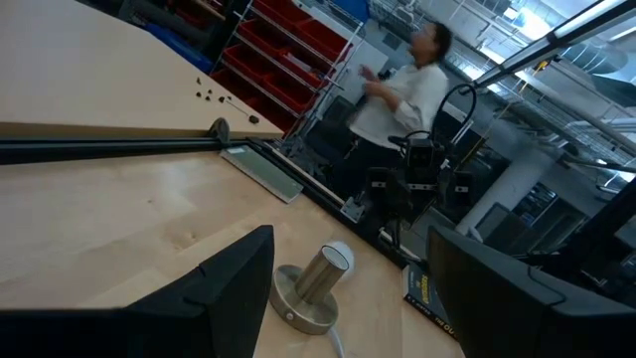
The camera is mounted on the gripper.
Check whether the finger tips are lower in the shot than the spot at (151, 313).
No.
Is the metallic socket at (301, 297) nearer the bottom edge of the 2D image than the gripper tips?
Yes.
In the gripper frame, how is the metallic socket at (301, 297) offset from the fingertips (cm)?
3.4 to the left; 20.6 down; 21.9 forward
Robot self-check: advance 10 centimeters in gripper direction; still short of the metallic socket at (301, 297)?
Yes.
